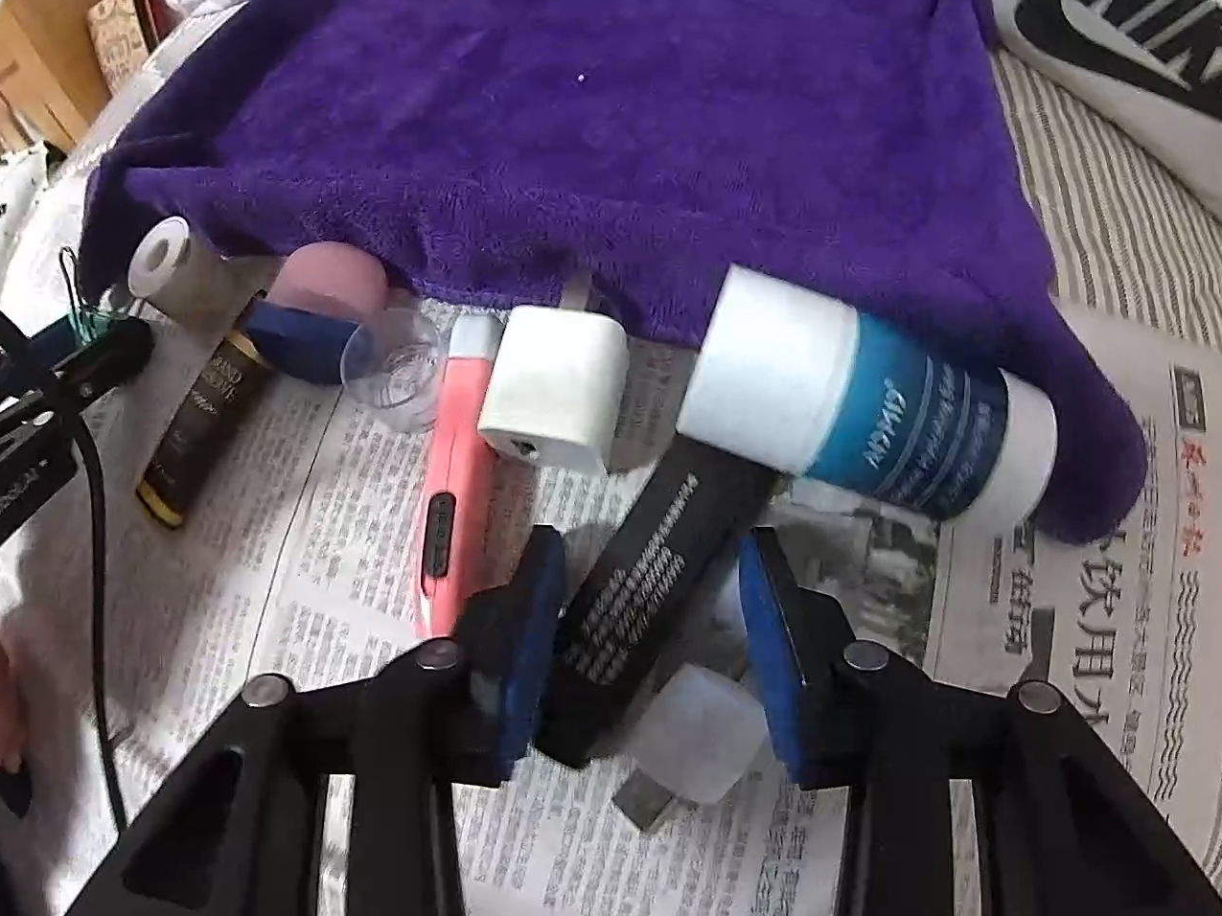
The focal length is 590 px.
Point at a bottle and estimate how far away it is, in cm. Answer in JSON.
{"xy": [803, 383], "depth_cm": 9.9}
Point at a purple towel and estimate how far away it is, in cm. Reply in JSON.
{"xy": [499, 98], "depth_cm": 18.5}
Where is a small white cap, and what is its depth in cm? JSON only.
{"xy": [1026, 452], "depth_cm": 9.8}
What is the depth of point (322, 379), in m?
0.14
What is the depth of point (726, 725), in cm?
9.9
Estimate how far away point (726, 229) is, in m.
0.12
